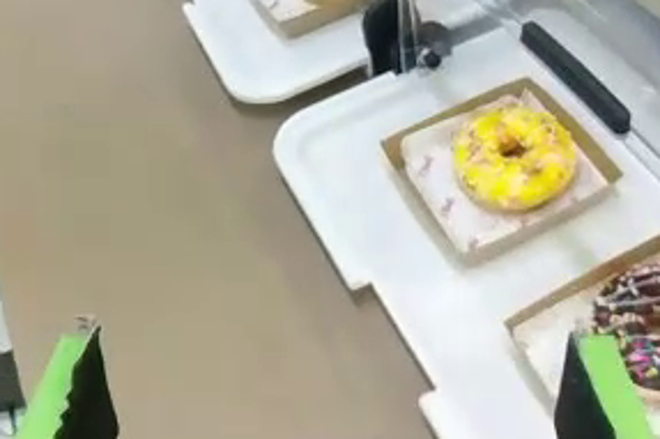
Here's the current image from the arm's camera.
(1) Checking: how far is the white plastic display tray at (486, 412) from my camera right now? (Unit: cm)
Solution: roughly 51.5 centimetres
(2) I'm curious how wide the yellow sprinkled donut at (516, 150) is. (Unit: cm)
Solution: roughly 9.2 centimetres
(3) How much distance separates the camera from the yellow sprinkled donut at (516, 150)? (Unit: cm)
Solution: roughly 64.7 centimetres
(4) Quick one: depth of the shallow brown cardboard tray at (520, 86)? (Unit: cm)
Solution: roughly 67.4 centimetres
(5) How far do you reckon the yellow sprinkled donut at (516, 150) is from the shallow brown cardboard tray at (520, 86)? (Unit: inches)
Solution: roughly 2.4 inches
